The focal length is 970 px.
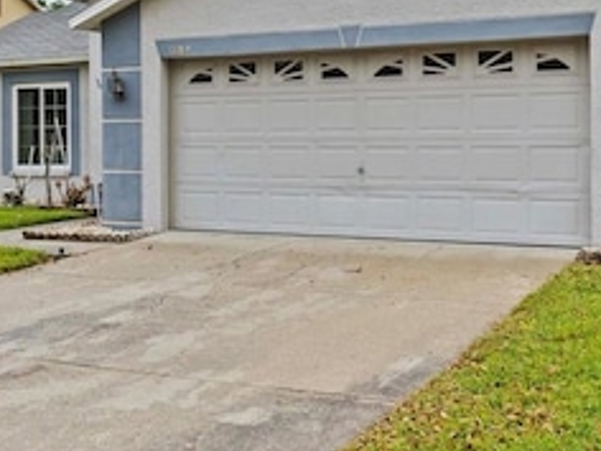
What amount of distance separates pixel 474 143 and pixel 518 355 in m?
5.35

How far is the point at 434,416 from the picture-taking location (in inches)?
205

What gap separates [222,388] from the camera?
5.93m

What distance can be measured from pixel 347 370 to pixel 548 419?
5.02 ft

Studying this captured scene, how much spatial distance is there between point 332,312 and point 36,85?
37.7 feet

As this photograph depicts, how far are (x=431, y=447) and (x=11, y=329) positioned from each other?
3984 mm

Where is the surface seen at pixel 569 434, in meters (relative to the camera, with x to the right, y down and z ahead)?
(1.24, 0.96, 4.83)

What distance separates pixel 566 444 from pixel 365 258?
5.93m

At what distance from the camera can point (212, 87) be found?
12590 mm

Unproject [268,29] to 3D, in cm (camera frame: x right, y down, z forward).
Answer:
(-40, -243, 1190)

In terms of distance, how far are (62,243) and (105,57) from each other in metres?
2.72

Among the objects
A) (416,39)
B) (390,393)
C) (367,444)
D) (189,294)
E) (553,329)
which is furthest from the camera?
(416,39)

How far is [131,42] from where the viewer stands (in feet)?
41.9

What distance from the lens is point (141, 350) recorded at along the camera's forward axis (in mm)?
6860

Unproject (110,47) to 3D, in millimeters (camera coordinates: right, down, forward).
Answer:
(-2598, -2439, 12953)

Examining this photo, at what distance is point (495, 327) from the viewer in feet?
24.1

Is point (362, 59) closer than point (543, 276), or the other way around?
point (543, 276)

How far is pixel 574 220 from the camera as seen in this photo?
36.2 ft

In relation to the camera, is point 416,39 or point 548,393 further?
point 416,39

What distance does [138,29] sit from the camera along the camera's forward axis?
41.6ft

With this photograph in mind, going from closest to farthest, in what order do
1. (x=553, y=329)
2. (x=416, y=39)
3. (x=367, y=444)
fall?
(x=367, y=444) → (x=553, y=329) → (x=416, y=39)

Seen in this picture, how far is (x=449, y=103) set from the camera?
11443 mm

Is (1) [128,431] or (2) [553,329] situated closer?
(1) [128,431]
